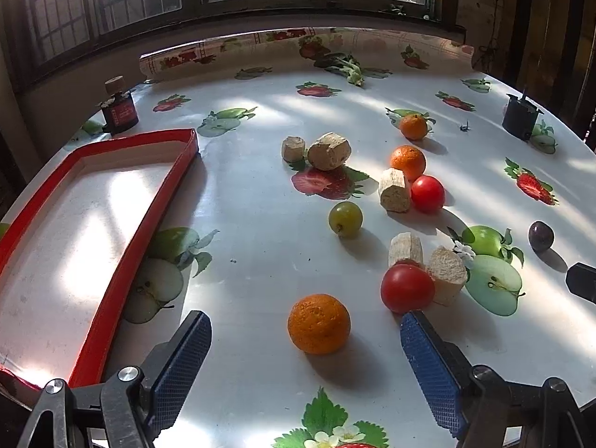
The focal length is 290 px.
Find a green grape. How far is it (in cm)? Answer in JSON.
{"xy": [346, 219], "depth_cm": 21.1}
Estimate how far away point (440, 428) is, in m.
0.124
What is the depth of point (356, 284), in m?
0.196
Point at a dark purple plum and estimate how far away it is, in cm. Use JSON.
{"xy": [541, 235], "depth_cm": 19.8}
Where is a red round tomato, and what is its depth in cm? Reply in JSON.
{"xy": [407, 287], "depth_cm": 16.2}
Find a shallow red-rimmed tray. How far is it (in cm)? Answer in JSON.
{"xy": [77, 233], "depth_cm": 22.8}
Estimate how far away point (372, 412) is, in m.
0.136
